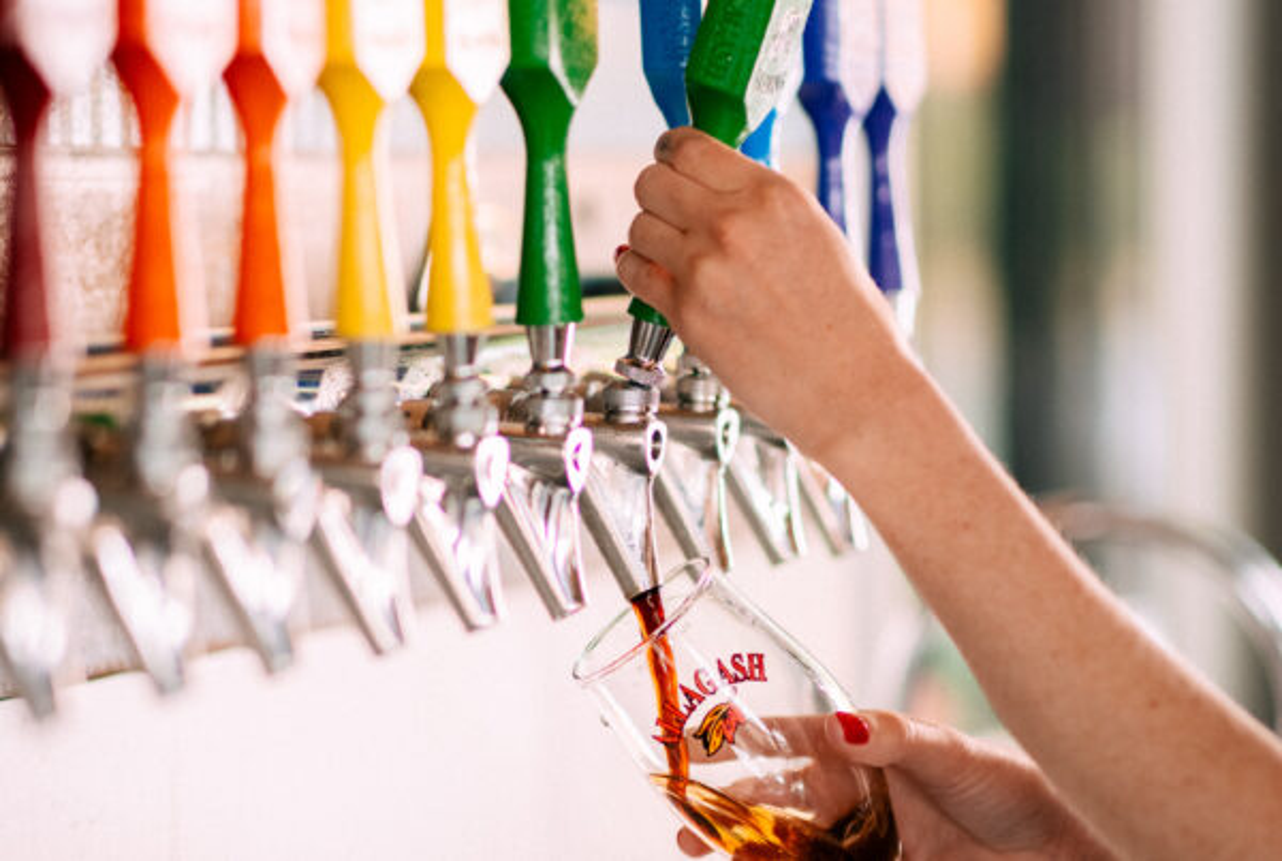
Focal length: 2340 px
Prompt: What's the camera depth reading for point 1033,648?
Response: 79.7 centimeters

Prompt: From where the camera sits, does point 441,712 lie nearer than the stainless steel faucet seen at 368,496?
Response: no

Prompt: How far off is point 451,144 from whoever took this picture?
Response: 82.5 centimeters

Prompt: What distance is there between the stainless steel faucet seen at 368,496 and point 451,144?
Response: 13.0 centimeters

